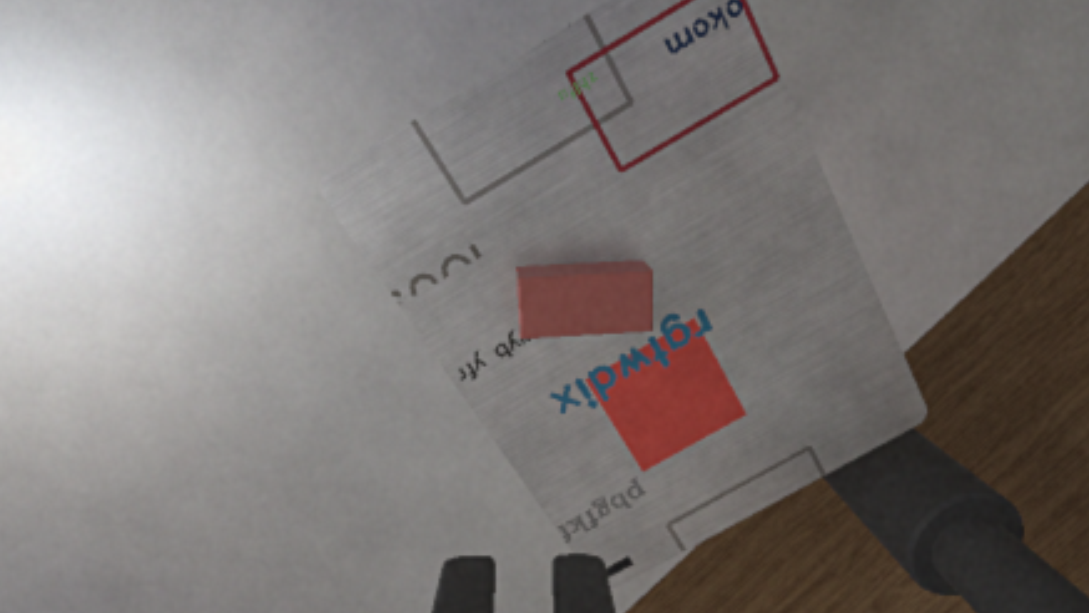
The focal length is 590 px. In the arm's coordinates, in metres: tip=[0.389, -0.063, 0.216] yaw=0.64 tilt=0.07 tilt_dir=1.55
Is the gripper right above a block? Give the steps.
Block: at (584, 300)
Spot straight below the gripper: (504, 215)
Error right in the image ≈ 0.046 m
Error up in the image ≈ -0.045 m
Image right, in the arm's axes = (cos(yaw), sin(yaw)) = (cos(0.64), sin(0.64)) = (0.802, 0.597)
Image up, in the arm's axes = (-sin(yaw), cos(yaw)) = (-0.597, 0.802)
Move = error right × image right + error up × image up = 0.046 × (0.802, 0.597) + (-0.045) × (-0.597, 0.802) = (0.064, -0.009) m
Target = tip + move = (0.389, -0.063) + (0.064, -0.009) = (0.453, -0.072) m
Length of the move = √(0.064² + (-0.009)²) = 0.065 m
Lined up (within 0.02 m)? 0.065 ≥ 0.02, so no
